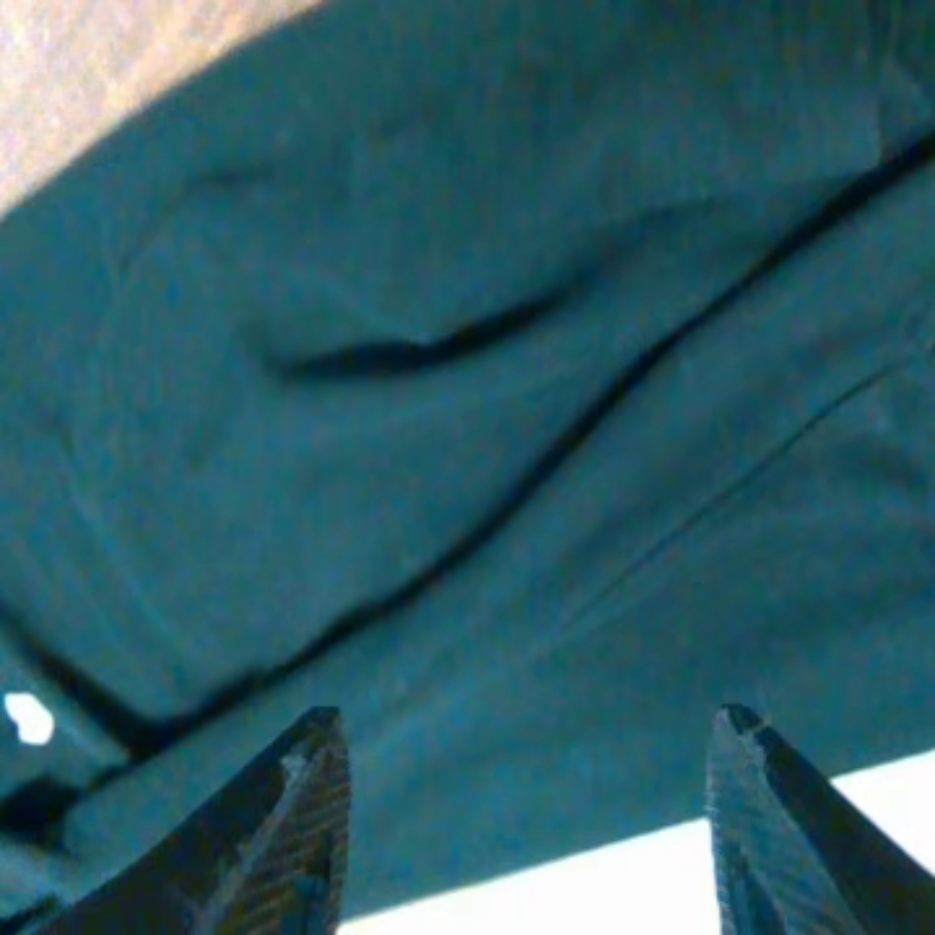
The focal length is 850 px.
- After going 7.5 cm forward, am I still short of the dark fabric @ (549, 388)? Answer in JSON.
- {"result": true}
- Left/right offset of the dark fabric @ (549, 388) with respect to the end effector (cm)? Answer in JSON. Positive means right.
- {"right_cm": 0.5}
